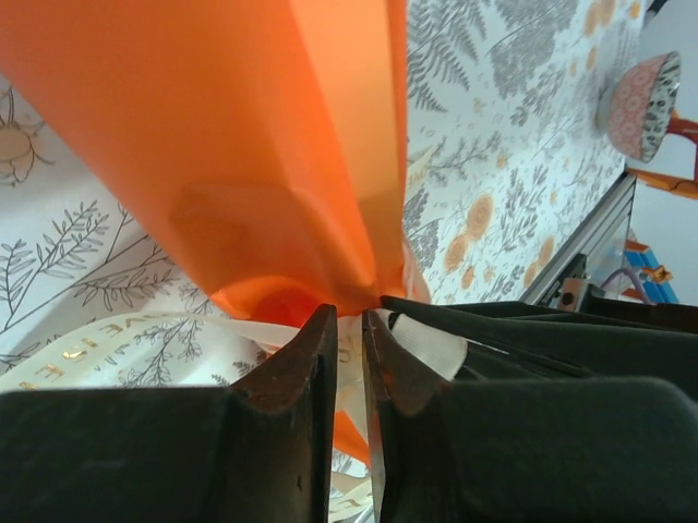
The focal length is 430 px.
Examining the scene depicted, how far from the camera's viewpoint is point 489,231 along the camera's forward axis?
1.276 feet

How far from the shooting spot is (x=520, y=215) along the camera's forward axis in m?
0.426

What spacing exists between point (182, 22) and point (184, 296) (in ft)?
0.435

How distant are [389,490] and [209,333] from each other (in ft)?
0.544

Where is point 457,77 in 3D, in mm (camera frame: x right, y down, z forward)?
(78, -128, 295)

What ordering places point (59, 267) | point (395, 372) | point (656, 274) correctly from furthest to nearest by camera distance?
point (656, 274) > point (59, 267) > point (395, 372)

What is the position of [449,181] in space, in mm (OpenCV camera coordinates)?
(80, -61, 323)

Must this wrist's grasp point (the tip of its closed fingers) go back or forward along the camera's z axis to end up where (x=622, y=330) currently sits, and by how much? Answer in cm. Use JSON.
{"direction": "back", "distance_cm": 2.3}

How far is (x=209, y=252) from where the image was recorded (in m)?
0.148

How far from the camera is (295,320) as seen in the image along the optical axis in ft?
0.552

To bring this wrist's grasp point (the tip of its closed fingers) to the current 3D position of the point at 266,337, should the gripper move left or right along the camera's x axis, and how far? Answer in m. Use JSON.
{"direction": "left", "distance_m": 0.031}

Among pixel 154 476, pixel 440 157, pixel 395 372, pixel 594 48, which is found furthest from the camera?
pixel 594 48

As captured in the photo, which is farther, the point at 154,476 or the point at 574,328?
the point at 574,328

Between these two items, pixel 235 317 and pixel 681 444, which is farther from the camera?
pixel 235 317

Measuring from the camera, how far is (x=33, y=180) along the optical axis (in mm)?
147

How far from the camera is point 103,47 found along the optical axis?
10.1 cm

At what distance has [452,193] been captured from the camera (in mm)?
330

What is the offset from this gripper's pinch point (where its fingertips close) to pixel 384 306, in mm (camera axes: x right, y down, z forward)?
(13, -3, 5)

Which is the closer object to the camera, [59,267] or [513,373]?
[513,373]

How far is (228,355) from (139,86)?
0.500ft

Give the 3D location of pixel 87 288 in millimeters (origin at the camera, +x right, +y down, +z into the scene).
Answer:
(-102, 10, 169)

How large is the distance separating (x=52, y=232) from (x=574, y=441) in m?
0.177

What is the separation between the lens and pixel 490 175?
0.363 m

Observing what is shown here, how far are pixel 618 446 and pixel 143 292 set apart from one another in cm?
18.8

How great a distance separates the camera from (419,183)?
29.8 cm

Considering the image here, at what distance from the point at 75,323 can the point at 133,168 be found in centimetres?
8.2

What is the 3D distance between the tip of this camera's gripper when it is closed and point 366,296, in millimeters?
10
